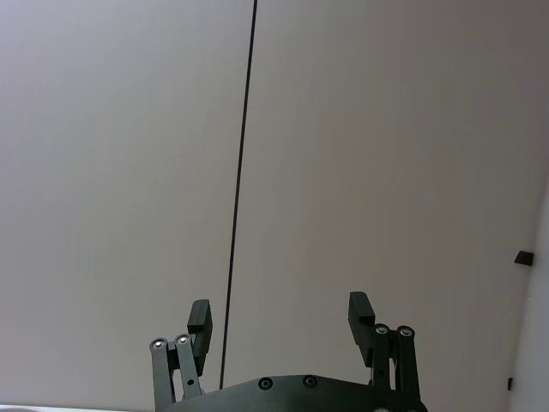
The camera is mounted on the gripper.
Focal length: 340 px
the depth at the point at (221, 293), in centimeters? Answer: 45.4 cm
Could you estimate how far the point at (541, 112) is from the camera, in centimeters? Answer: 44.0 cm
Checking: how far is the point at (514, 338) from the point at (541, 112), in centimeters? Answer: 31.0 cm
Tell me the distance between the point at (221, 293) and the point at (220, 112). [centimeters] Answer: 23.9 cm
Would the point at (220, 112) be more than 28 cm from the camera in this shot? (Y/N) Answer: Y
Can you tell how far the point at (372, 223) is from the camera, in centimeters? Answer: 45.1 cm
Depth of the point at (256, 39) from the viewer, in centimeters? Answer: 42.9 cm
